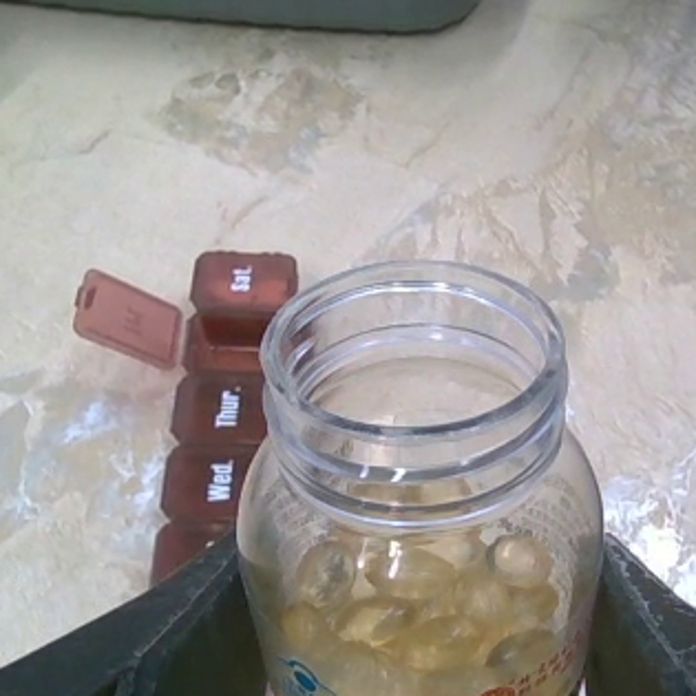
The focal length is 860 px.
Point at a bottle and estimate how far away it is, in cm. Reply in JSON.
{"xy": [420, 526], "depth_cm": 9.7}
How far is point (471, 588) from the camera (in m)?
0.102
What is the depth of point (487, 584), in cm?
10.2
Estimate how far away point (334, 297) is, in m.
0.105
